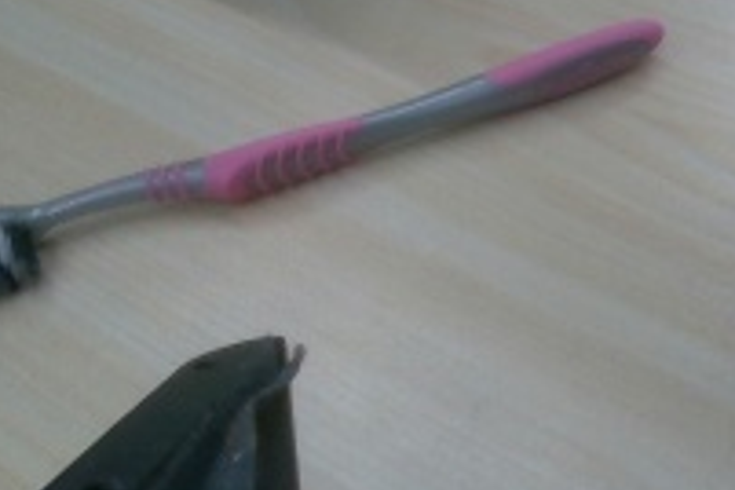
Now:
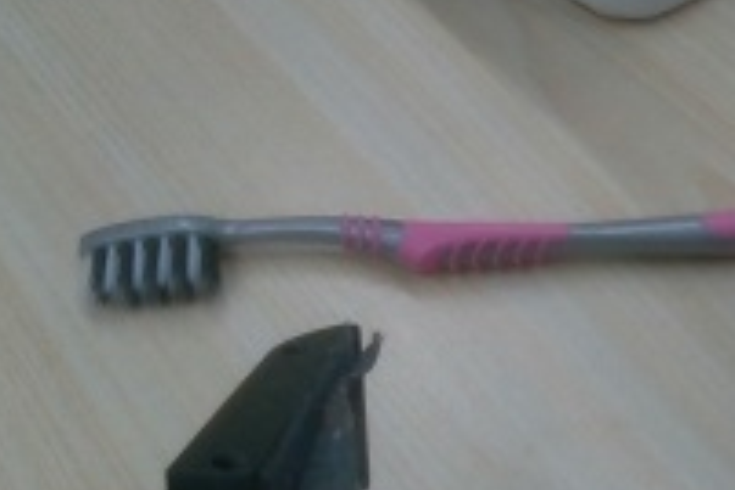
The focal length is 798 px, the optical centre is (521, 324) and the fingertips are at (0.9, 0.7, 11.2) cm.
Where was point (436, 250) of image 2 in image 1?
[240, 174]
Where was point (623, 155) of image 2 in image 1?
[406, 55]
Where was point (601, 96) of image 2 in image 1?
[377, 16]
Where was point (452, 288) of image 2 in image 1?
[271, 208]
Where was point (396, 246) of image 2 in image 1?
[202, 182]
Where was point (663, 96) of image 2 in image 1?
[434, 0]
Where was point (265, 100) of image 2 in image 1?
[50, 105]
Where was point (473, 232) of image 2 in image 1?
[268, 147]
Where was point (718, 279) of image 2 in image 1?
[521, 129]
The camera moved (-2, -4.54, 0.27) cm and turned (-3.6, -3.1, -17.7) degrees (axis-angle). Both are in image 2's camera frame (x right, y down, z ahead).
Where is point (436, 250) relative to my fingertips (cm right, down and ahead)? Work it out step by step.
Same point in image 1: (240, 174)
Lens distortion: small
With the camera's turn undone = (240, 174) rotated by (3.6, 3.1, 17.7) degrees = (349, 53)
Shift in y = 53 - 250 = -197 px
Pixels from centre = 53 - 324 = -271 px
Depth = (focal length · move down - pixels from centre · move ahead) / shift = (798 · (-4.54) - (-271) · 0.27) / (-197) = (-3622.92 - (-73.17)) / (-197) = -3549.75 / (-197) = 18.0 cm
Right of the camera = (x - centre x) · depth / focal length = (436 - 521) · 18.0 / 798 = -1.9 cm
Down from the camera = (y - centre y) · depth / focal length = (250 - 324) · 18.0 / 798 = -1.7 cm
Offset = (right, down, depth) - fingertips = (-1.9, -1.7, 18.0) - (0.9, 0.7, 11.2) = (-2.8, -2.4, 6.8) cm
Between the fingers? no
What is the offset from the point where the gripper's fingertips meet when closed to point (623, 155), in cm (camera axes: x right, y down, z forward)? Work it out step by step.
Same point in image 1: (406, 55)
Lens distortion: small
With the camera's turn undone = (406, 55) rotated by (3.6, 3.1, 17.7) degrees = (543, -17)
Shift in y = -17 - 155 = -172 px
Pixels from centre = -17 - 324 = -341 px
Depth = (focal length · move down - pixels from centre · move ahead) / shift = (798 · (-4.54) - (-341) · 0.27) / (-172) = (-3622.92 - (-92.07)) / (-172) = -3530.85 / (-172) = 20.5 cm
Right of the camera = (x - centre x) · depth / focal length = (623 - 521) · 20.5 / 798 = 2.6 cm
Down from the camera = (y - centre y) · depth / focal length = (155 - 324) · 20.5 / 798 = -4.3 cm
Offset = (right, down, depth) - fingertips = (2.6, -4.3, 20.5) - (0.9, 0.7, 11.2) = (1.7, -5.0, 9.3) cm
Between the fingers? no
